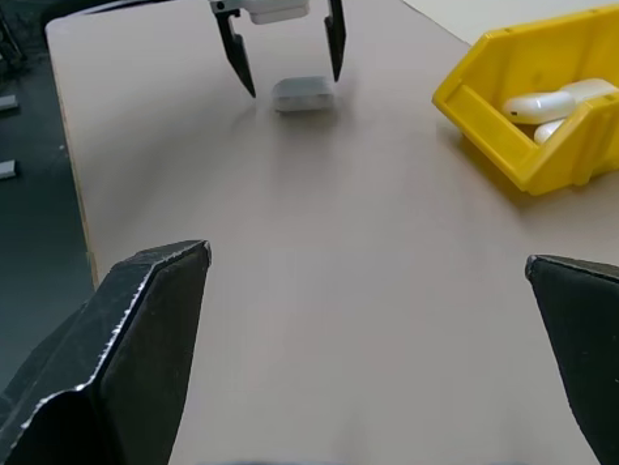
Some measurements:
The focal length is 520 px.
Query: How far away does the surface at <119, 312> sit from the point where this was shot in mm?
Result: 66 millimeters
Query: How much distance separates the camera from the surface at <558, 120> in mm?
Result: 376 millimeters
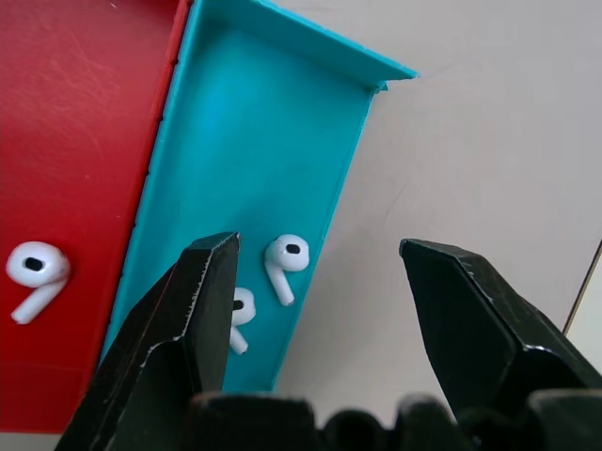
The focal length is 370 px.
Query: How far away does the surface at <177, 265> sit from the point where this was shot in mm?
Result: 75 millimeters
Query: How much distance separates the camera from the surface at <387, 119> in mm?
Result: 154 millimeters
